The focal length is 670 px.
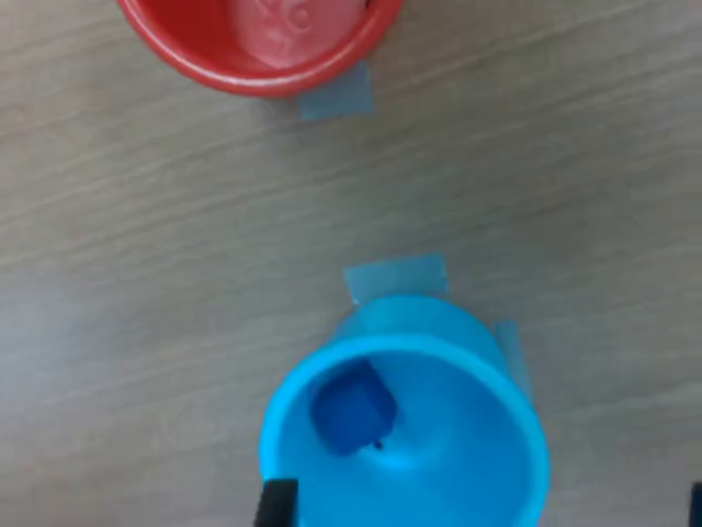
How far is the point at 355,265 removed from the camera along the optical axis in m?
0.293

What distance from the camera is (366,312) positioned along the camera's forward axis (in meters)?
0.280

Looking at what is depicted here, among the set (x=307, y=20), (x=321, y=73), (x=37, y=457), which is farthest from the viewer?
(x=37, y=457)

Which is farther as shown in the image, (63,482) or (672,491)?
(63,482)

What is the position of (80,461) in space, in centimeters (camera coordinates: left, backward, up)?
(13.6, -34.2, -9.9)

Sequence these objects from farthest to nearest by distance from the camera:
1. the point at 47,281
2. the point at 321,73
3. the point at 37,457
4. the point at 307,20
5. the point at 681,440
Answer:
1. the point at 37,457
2. the point at 47,281
3. the point at 681,440
4. the point at 307,20
5. the point at 321,73

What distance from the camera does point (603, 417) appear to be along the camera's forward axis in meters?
0.293

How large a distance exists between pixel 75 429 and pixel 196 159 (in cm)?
15.3

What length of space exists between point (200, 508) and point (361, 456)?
0.308 feet

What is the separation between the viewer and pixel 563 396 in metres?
0.294

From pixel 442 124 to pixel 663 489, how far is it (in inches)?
7.34

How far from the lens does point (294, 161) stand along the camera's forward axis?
0.285 meters

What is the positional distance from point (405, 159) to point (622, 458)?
16.2 centimetres

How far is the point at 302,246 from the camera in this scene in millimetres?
294

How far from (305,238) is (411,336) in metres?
0.090

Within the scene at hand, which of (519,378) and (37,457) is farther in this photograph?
(37,457)

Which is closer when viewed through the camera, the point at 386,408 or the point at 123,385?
the point at 386,408

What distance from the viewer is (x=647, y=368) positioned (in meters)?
0.285

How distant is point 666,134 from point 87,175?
24.2 centimetres

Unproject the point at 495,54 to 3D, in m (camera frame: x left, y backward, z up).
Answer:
(-0.056, -0.262, 0.082)

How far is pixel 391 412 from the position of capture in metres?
0.282

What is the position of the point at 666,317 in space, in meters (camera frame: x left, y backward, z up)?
(-0.130, -0.278, -0.021)

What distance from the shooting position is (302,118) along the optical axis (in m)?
0.280
